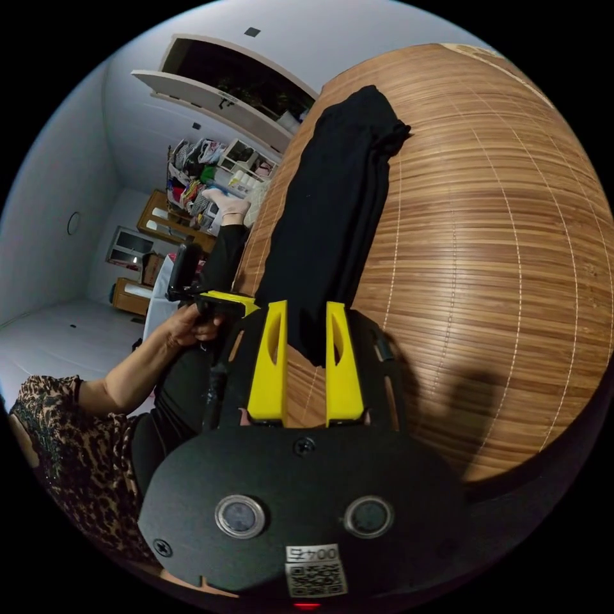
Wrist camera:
Of the two, pixel <348, 358> and pixel <199, 173>, the one nearest the camera is pixel <348, 358>.
Pixel <428, 340> has a depth from the camera of 126 mm.
A straight line from pixel <460, 363> to pixel <428, 340> would be 33 mm long.
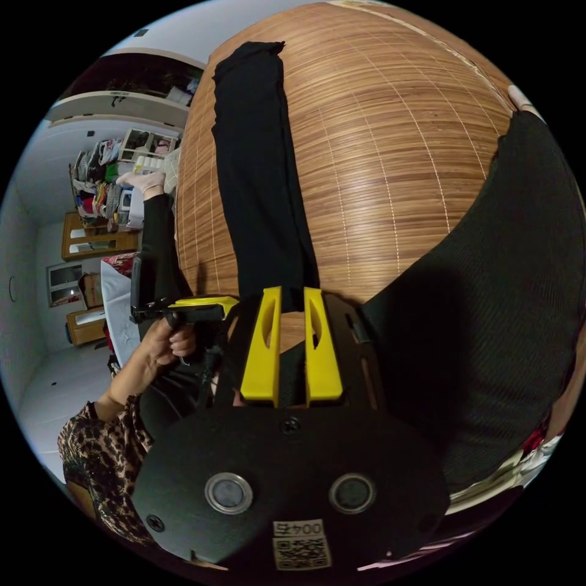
Of the two, pixel <419, 214> and pixel <180, 245>, the one nearest the camera is pixel <419, 214>.
Pixel <221, 216> has a depth from the camera of 298 mm.
A straight line from pixel <308, 234> to pixel <221, 216> would be 196 mm long.
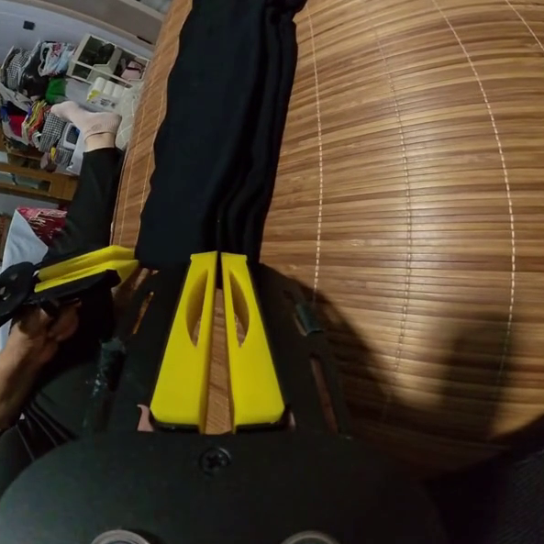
Of the two, pixel <359, 368> and pixel <416, 403>, the one nearest the camera is pixel <416, 403>.
Pixel <316, 289> has a depth from the camera of 169 mm.
A straight line from pixel <316, 289> to pixel <277, 203> would be 72 mm long.
